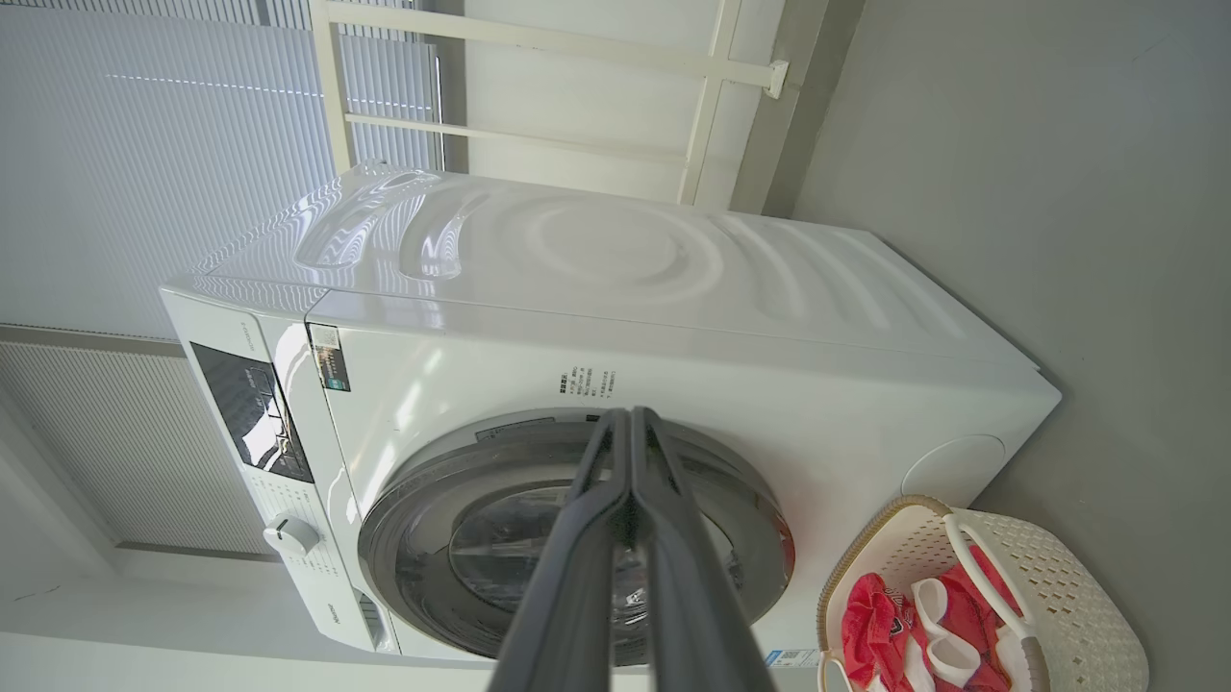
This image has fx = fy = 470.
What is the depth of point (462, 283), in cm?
48.3
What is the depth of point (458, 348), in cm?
41.3
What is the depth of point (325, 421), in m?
0.461
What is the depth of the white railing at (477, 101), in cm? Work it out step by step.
Physical size ≈ 92.3 cm
Endpoints: (324, 101), (717, 101)
Apparent size = 717 - 324 = 393 px
Depth = focal length × physical size / apparent size = 470 × 92.3 / 393 = 110.4 cm
